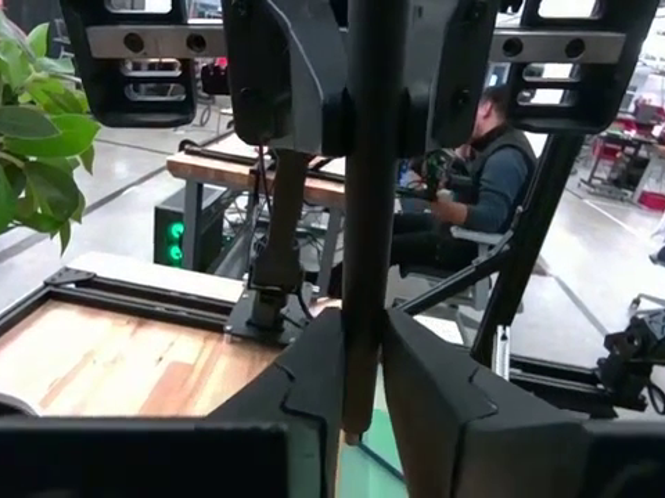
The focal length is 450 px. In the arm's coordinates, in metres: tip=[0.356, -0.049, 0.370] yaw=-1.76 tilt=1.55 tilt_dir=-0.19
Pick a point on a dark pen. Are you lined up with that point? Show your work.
Dark pen: at (376, 208)
Spot straight below the gripper: (370, 330)
Offset right in the image ≈ -0.007 m
Offset up in the image ≈ -0.007 m (measured parallel to the ground, though from here the point appears above the landing spot)
Image right, in the arm's axes = (cos(yaw), sin(yaw)) = (cos(-1.76), sin(-1.76)) = (-0.188, -0.982)
Image up, in the arm's axes = (-sin(yaw), cos(yaw)) = (0.982, -0.188)
Move = offset right × image right + offset up × image up = -0.007 × (-0.188, -0.982) + (-0.007) × (0.982, -0.188) = (-0.006, 0.008) m
Goal = tip + move = (0.356, -0.049) + (-0.006, 0.008) = (0.350, -0.041) m
Length of the move = √((-0.006)² + 0.008²) = 0.010 m
Lined up (within 0.02 m)? 0.010 < 0.02, so yes
